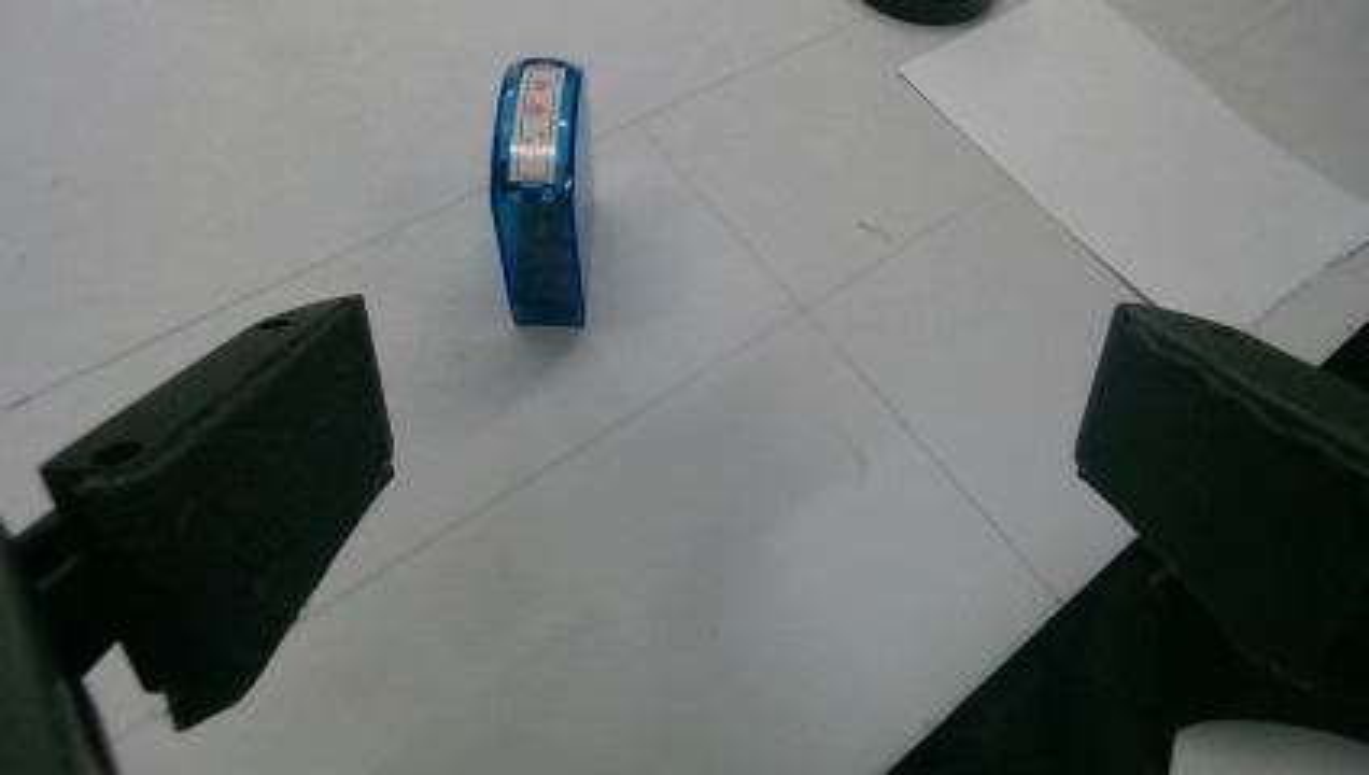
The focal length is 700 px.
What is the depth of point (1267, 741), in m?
0.20
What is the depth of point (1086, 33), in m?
0.28
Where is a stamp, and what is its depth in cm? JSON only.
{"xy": [537, 192], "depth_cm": 15.9}
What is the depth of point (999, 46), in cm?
27.6
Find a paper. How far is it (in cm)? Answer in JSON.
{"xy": [1128, 153], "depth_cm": 25.6}
